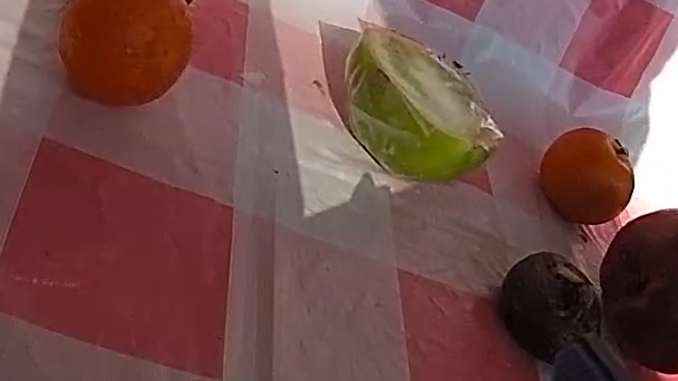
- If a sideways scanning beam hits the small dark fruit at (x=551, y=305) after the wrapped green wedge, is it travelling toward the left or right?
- Right
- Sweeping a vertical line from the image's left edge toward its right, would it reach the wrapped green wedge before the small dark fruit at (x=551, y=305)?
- Yes
